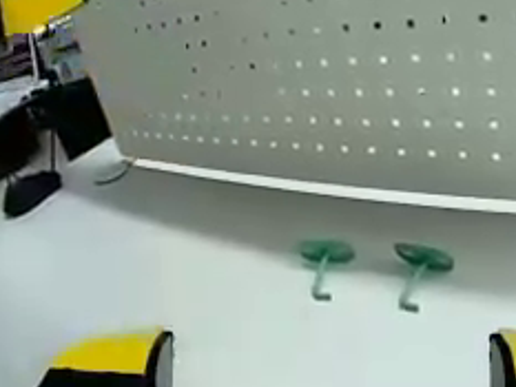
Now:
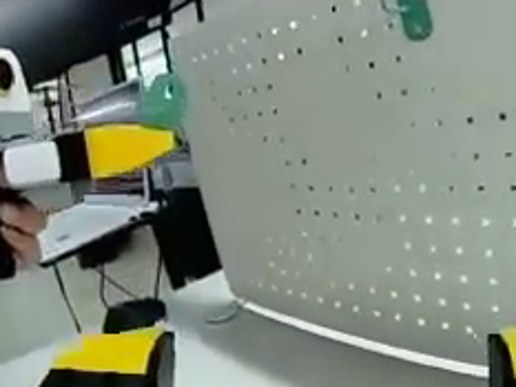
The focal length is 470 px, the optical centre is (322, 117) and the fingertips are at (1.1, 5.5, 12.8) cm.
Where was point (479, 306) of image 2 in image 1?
[356, 148]
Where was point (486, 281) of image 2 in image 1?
[359, 122]
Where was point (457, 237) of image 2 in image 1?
[329, 79]
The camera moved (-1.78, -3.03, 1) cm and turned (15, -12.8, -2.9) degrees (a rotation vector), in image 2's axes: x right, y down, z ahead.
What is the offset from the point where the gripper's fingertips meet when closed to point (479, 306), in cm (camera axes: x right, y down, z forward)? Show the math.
In image 1: (356, 148)
Lens distortion: too large to triangulate
Depth by eye ≈ 34.6 cm
Right of the camera ≈ 12.8 cm
Down from the camera ≈ 15.5 cm
From the fingertips = (right, down, depth) - fingertips = (12.8, 15.5, 34.6) - (1.1, 5.5, 12.8) = (11.7, 10.0, 21.8) cm
If I closed now, would that point be between the fingertips? no
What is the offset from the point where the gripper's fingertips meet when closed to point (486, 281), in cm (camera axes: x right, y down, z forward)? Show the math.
In image 1: (359, 122)
Lens distortion: too large to triangulate
Depth by eye ≈ 33.8 cm
Right of the camera ≈ 12.9 cm
Down from the camera ≈ 13.0 cm
From the fingertips = (right, down, depth) - fingertips = (12.9, 13.0, 33.8) - (1.1, 5.5, 12.8) = (11.8, 7.5, 21.0) cm
If I closed now, would that point be between the fingertips? no
